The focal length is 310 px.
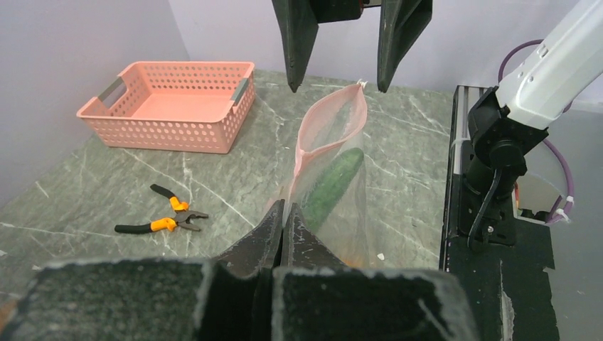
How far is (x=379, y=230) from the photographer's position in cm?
43.7

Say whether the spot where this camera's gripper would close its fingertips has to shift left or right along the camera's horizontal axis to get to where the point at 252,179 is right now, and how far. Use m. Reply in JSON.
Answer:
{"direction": "left", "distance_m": 0.076}

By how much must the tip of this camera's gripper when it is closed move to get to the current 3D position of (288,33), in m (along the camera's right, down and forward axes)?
(-0.003, -0.118, 0.072)

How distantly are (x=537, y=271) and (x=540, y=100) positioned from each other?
208 mm

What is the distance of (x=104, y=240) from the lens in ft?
1.52

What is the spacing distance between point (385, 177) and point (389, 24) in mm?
339

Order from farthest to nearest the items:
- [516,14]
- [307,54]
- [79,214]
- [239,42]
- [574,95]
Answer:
[239,42]
[516,14]
[79,214]
[574,95]
[307,54]

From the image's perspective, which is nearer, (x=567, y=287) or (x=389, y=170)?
(x=567, y=287)

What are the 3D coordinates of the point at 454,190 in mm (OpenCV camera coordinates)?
(234, 28, 467)

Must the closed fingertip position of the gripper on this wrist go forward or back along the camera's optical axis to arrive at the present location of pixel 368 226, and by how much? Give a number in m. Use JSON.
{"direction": "forward", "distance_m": 0.293}

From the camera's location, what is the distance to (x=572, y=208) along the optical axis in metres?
0.43

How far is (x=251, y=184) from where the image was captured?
1.708 ft

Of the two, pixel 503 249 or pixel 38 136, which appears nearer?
pixel 503 249

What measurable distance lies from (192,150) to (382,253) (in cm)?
39.1

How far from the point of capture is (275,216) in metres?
0.12

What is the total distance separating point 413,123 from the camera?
595 mm

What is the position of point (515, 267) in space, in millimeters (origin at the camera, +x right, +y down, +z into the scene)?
(268, 119, 379)

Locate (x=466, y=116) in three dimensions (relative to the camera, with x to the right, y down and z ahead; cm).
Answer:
(32.2, -11.0, 59.4)

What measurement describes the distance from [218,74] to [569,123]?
69.4 cm

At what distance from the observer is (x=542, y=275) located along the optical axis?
370 mm

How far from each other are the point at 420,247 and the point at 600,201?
0.28 m

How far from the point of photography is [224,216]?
1.568ft

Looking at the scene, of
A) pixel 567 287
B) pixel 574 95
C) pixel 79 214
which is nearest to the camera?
pixel 574 95

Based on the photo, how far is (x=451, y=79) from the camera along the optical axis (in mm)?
667

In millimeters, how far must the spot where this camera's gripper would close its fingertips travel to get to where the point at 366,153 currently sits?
420

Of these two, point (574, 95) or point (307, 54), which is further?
point (574, 95)

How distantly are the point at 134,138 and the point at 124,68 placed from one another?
0.732 feet
